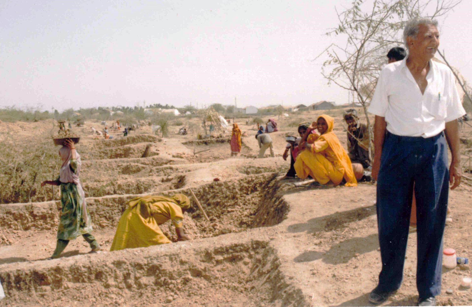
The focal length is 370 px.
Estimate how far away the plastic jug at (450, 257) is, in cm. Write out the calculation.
Opposite edges: (449, 248), (449, 269)
True span ≈ 15.2 cm
Span in the image = 269 - 248 = 21 px
Depth = focal length × true span / span in the image = 370 × 15.2 / 21 = 267.8 cm
